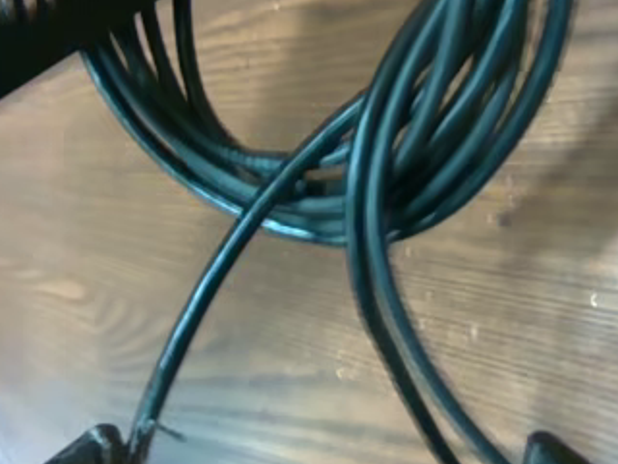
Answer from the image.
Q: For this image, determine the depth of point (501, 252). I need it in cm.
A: I'd say 19.9 cm.
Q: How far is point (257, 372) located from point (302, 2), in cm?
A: Roughly 17.0 cm in a straight line.
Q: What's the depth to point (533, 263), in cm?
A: Roughly 19.0 cm.
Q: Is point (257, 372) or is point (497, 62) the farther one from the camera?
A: Point (257, 372) is more distant.
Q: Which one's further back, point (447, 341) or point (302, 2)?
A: Point (302, 2), I'd say.
